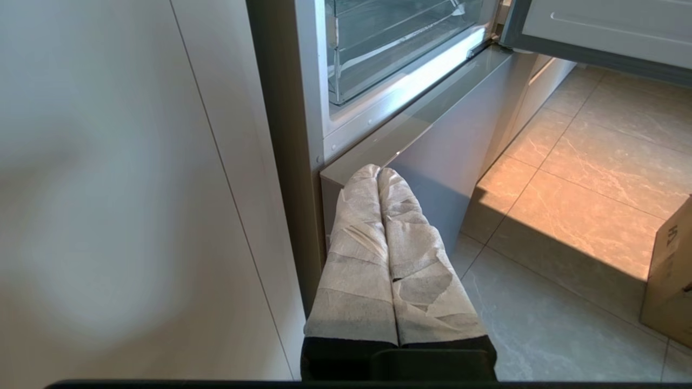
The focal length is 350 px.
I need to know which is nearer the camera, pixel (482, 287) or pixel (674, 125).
pixel (482, 287)
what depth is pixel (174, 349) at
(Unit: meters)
0.425 metres
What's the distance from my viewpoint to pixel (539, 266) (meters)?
1.252 metres
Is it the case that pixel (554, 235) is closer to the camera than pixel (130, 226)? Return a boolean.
false
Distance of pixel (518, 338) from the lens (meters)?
1.077 metres
